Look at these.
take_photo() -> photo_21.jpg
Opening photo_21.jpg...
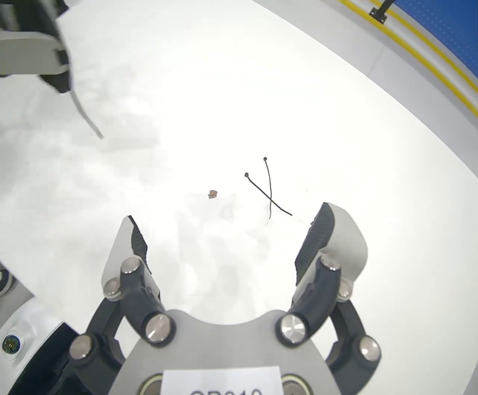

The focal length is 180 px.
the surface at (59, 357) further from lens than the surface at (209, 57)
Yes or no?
yes
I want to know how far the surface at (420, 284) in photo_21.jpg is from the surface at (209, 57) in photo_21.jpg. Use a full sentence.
In the real scene, the surface at (420, 284) in photo_21.jpg and the surface at (209, 57) in photo_21.jpg are separated by 0.50m, point to point.
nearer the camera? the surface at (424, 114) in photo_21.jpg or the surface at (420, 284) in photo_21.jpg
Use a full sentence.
Measured from the camera, the closer of the surface at (424, 114) in photo_21.jpg and the surface at (420, 284) in photo_21.jpg is the surface at (420, 284) in photo_21.jpg.
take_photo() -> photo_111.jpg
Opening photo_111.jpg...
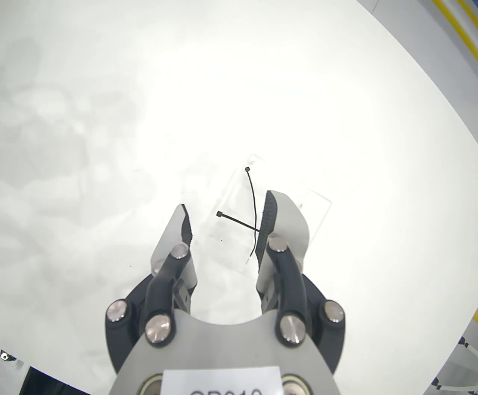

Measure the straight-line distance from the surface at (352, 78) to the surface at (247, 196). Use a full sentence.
distance from the surface at (352, 78) to the surface at (247, 196) is roughly 0.20m
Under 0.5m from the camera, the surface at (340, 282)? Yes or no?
yes
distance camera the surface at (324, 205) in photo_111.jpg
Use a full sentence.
The estimated depth of the surface at (324, 205) in photo_111.jpg from the camera is 0.22m.
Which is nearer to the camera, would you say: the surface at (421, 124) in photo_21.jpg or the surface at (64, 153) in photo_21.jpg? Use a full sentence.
Comparing the surface at (421, 124) in photo_21.jpg with the surface at (64, 153) in photo_21.jpg, the nearer to the camera is the surface at (64, 153) in photo_21.jpg.
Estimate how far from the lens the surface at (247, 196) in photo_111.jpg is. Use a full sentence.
The camera is separated from the surface at (247, 196) in photo_111.jpg by 0.20m.
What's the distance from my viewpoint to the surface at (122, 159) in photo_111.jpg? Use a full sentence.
Along the camera's viewing axis, the surface at (122, 159) in photo_111.jpg is 0.18m out.
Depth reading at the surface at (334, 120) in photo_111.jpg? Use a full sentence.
The surface at (334, 120) in photo_111.jpg sits 0.21m from the camera.
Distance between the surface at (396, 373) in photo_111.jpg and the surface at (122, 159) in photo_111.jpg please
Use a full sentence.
The actual distance between the surface at (396, 373) in photo_111.jpg and the surface at (122, 159) in photo_111.jpg is close to 0.49m.
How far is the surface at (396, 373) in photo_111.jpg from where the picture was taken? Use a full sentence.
The surface at (396, 373) in photo_111.jpg has a depth from the camera of 0.25m.
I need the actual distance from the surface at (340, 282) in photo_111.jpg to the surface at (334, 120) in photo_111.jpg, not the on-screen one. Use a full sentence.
The actual distance between the surface at (340, 282) in photo_111.jpg and the surface at (334, 120) in photo_111.jpg is close to 0.20m.
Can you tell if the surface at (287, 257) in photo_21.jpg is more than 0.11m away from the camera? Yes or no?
yes
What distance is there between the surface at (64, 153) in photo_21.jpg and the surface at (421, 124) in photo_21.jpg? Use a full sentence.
The distance separating the surface at (64, 153) in photo_21.jpg and the surface at (421, 124) in photo_21.jpg is roughly 0.61m.
